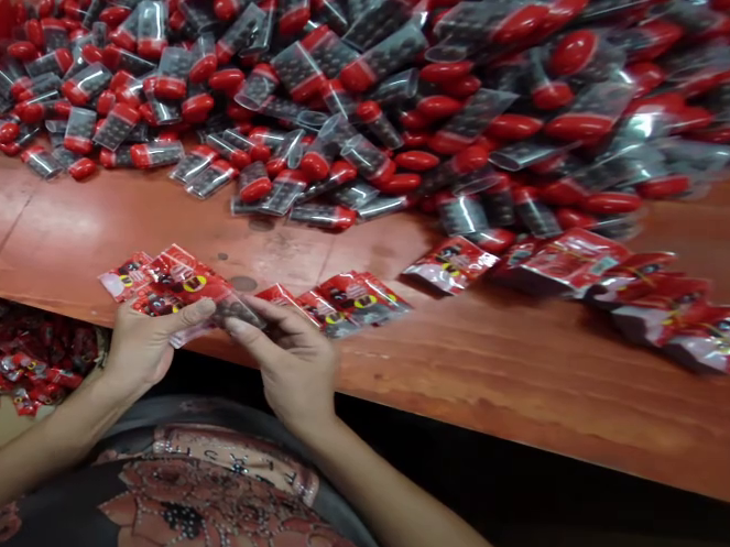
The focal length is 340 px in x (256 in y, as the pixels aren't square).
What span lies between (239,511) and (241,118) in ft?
1.715

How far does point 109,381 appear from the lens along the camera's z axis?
213 millimetres

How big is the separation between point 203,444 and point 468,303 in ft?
1.079

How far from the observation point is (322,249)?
44.9 centimetres

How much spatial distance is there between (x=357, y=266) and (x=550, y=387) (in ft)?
0.753

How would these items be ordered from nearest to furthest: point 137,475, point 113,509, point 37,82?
point 113,509 < point 137,475 < point 37,82

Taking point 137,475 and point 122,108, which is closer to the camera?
point 137,475

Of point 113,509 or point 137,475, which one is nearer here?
point 113,509

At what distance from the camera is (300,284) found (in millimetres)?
426

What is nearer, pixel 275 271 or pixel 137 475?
pixel 137 475

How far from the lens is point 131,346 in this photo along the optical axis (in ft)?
0.741

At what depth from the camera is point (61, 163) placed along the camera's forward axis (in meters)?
0.363

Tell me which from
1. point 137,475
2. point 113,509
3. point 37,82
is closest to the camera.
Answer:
point 113,509

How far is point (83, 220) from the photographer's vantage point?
0.354m

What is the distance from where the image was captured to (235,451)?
278 millimetres

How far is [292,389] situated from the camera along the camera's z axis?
10.66 inches

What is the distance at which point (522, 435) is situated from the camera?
0.455m

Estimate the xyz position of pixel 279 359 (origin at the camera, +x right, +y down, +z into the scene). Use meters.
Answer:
(-0.051, 0.084, 0.270)

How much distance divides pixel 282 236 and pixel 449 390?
0.263 m

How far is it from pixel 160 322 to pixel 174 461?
0.136 m

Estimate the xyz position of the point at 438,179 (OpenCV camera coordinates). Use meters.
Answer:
(0.066, -0.130, 0.482)

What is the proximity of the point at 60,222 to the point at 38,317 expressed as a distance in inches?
14.42

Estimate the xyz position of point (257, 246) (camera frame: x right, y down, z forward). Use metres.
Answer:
(-0.105, -0.044, 0.423)
